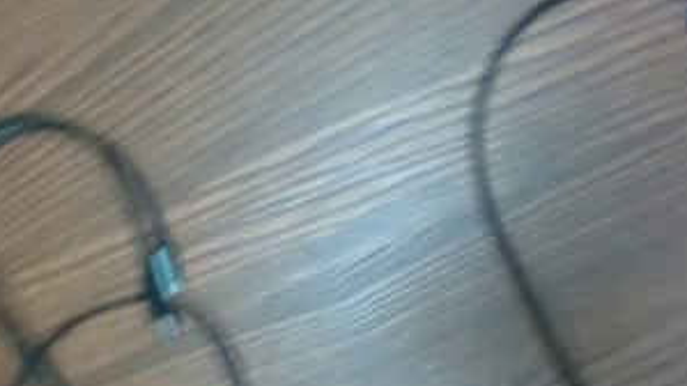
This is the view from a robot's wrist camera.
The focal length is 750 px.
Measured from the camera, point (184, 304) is 42.6 cm away.
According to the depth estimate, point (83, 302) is 43.4 cm from the camera.
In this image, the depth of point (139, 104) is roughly 43.5 cm.
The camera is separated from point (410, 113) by 41.6 cm.
